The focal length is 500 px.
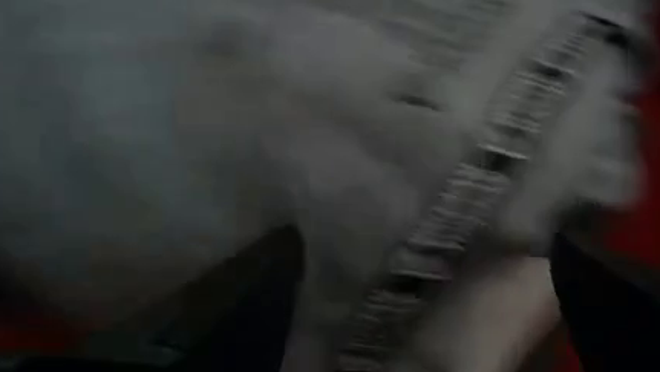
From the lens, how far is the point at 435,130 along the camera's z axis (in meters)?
0.105

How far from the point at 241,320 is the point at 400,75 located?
0.062m

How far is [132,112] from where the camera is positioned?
0.122 m

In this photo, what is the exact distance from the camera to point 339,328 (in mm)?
114

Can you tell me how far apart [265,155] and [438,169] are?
0.040m

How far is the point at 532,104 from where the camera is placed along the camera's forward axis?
0.108 m

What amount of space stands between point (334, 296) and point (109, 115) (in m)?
0.068

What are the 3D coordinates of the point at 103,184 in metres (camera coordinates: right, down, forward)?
(-0.053, 0.000, 0.123)

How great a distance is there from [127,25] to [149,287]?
2.49 inches

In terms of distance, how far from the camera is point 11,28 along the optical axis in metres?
0.124

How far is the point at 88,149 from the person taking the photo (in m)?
0.123

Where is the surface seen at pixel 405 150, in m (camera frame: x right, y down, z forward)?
(0.016, -0.008, 0.107)

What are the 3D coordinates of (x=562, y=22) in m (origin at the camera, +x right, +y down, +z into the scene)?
(0.056, -0.039, 0.111)

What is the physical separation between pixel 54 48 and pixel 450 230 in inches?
4.03

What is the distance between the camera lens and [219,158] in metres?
0.121

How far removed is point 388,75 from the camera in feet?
0.355

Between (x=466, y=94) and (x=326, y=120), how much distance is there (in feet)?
0.103

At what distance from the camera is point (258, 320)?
0.268ft
